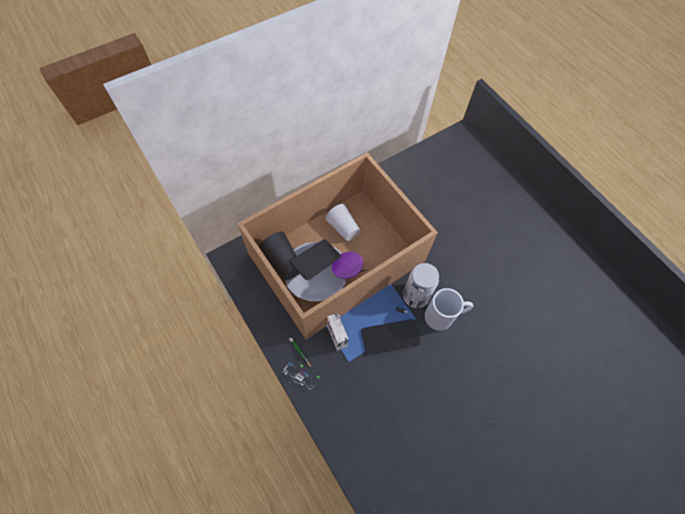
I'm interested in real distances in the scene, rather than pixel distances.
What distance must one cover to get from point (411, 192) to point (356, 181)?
0.19m

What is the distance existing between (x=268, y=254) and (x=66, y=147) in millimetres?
1870

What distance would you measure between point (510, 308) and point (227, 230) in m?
0.96

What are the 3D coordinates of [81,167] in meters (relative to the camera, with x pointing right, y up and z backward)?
(-1.346, 0.460, -2.369)

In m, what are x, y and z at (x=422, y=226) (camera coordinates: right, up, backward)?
(0.206, 0.079, -1.170)

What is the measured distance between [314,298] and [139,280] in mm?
1243

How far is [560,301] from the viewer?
4.108 ft

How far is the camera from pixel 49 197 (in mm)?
2287

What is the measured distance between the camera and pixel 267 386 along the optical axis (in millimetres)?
1917

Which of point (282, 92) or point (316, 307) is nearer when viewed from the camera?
point (316, 307)

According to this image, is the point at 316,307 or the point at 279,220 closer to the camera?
the point at 316,307

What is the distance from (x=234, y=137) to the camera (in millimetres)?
1249

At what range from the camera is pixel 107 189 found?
2317 millimetres

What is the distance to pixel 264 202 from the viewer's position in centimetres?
158.7

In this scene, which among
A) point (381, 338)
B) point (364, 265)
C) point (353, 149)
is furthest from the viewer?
point (353, 149)

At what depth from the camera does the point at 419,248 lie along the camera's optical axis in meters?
1.15

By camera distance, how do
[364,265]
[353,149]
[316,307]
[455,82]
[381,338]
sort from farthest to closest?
1. [455,82]
2. [353,149]
3. [364,265]
4. [381,338]
5. [316,307]

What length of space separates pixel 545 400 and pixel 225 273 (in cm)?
89.4

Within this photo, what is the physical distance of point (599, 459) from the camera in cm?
108.1

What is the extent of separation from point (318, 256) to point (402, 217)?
0.26 metres

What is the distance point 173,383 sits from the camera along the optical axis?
1915mm

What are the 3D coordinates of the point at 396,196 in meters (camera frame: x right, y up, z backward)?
(0.143, 0.161, -1.209)
